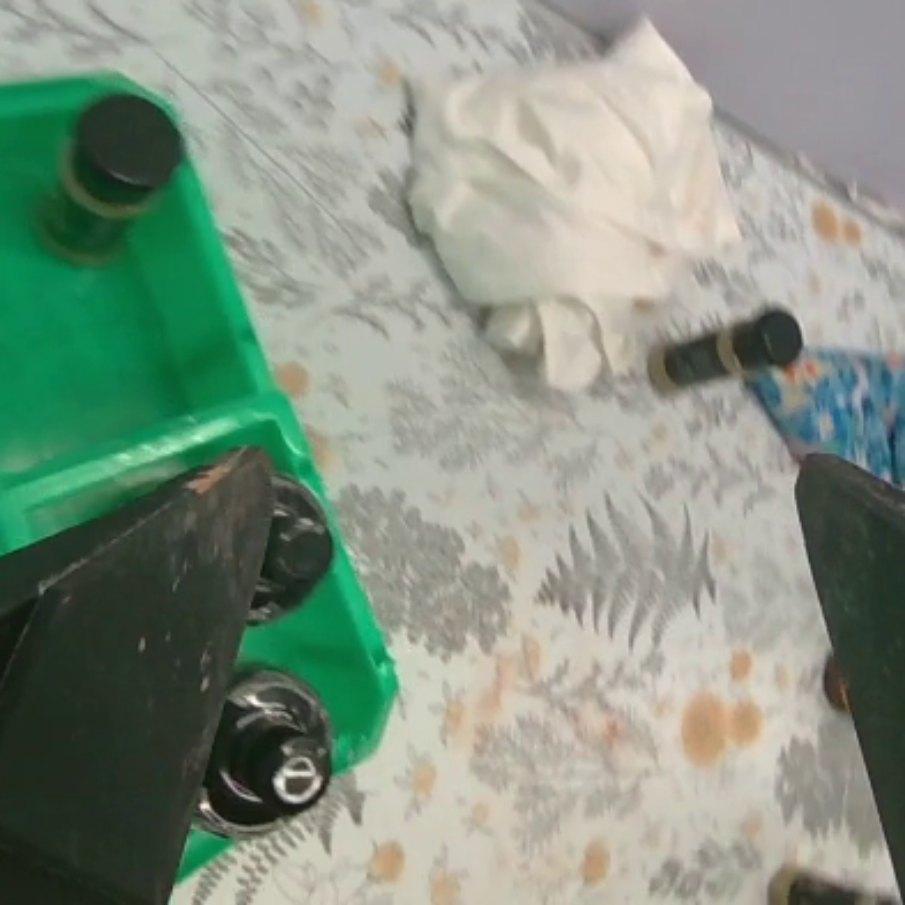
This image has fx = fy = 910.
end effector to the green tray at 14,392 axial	16.0 centimetres
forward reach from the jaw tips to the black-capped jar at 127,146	20.2 centimetres
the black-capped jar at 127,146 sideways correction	15.9 centimetres to the left
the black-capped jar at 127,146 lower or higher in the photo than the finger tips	higher
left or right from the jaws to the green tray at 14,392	left
